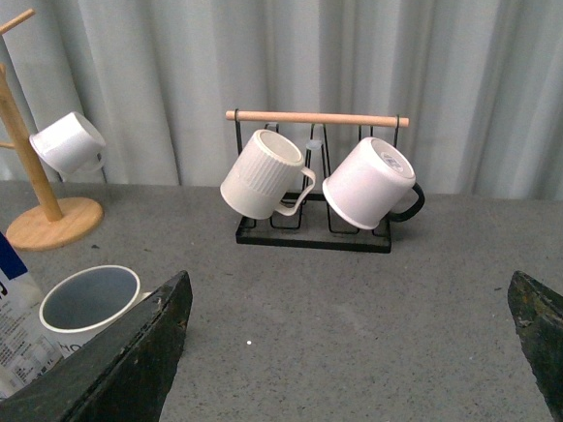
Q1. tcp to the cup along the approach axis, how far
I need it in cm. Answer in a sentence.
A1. It's 20.0cm.

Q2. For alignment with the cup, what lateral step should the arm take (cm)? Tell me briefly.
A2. 22.9cm to the left, more or less.

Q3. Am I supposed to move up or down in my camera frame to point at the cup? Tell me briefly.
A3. Down, in the image.

